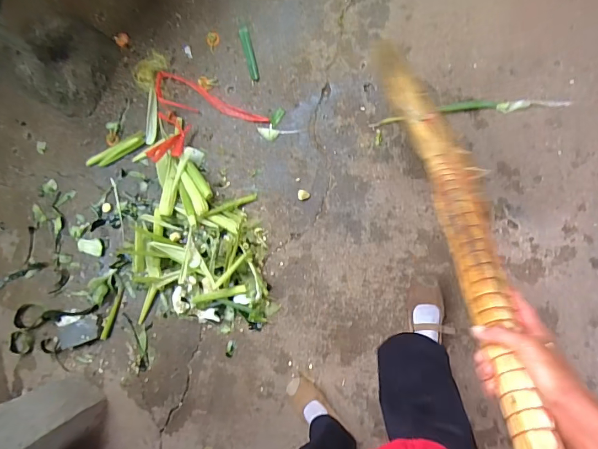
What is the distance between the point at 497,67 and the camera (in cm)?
107.7

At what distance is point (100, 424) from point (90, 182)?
752 millimetres

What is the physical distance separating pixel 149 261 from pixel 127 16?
0.757 metres

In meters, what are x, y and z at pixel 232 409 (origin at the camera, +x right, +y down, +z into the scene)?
(-0.196, 0.546, 1.182)

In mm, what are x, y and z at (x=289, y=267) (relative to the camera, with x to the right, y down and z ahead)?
(-27, 124, 1148)

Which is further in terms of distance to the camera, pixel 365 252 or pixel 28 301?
pixel 28 301

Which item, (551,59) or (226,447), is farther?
(226,447)

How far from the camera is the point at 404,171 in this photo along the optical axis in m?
1.098

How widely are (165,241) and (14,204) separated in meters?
0.511

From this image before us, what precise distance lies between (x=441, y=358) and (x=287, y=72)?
33.87 inches

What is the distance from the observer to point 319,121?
3.752 ft

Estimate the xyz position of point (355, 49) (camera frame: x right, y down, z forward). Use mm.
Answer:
(159, -493, 1126)

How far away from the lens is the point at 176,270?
1163 millimetres

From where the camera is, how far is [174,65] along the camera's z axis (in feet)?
3.964

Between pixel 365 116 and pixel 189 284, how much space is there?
69.8 centimetres

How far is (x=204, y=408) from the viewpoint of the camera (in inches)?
46.98

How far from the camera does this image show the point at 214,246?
1.146 metres

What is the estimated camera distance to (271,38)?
1.167m

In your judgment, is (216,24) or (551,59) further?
(216,24)

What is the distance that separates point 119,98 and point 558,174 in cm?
127.3

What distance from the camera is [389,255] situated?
1104mm
